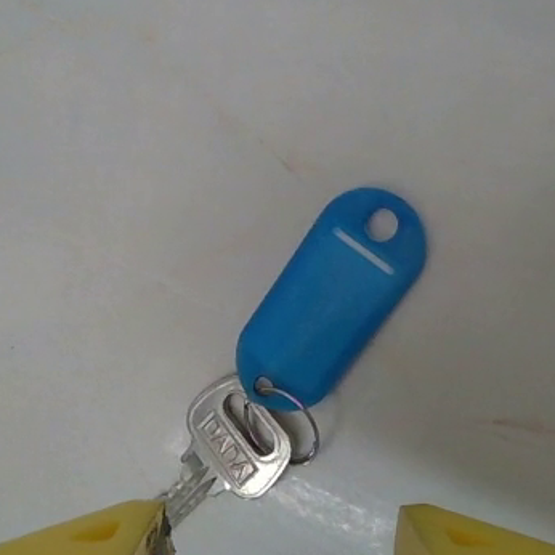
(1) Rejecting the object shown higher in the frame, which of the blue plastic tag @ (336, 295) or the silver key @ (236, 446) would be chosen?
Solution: The silver key
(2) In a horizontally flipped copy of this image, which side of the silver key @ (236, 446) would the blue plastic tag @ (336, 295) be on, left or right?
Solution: Left
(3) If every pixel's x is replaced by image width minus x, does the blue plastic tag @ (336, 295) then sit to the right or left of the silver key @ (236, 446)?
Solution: Left
